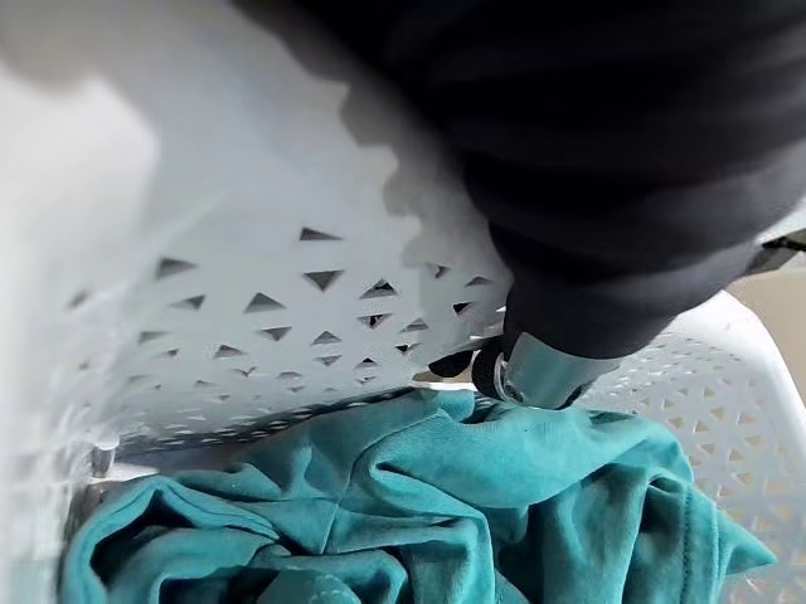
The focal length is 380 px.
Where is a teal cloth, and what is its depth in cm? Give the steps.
Location: (377, 505)
Edges: (107, 497), (708, 497)
Size in pixels = 708 - 107 = 601 px
Actual size ≈ 19.4 cm
Depth = focal length · actual size / size in pixels = 380 · 19.4 / 601 = 12.3 cm
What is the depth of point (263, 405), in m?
0.113
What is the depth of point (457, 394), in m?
0.127
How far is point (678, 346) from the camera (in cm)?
15.5
